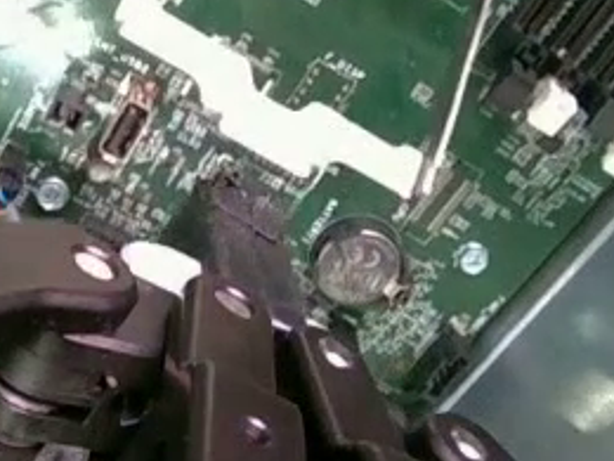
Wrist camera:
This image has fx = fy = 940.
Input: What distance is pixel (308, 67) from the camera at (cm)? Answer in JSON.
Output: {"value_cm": 20.7}
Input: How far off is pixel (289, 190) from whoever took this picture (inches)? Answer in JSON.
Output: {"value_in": 8.7}
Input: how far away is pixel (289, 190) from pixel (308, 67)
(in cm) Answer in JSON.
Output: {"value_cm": 2.9}
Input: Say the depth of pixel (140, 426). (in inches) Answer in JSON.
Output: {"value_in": 4.2}
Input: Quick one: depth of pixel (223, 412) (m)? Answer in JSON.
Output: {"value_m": 0.092}
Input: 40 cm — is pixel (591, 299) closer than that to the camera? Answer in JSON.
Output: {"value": true}
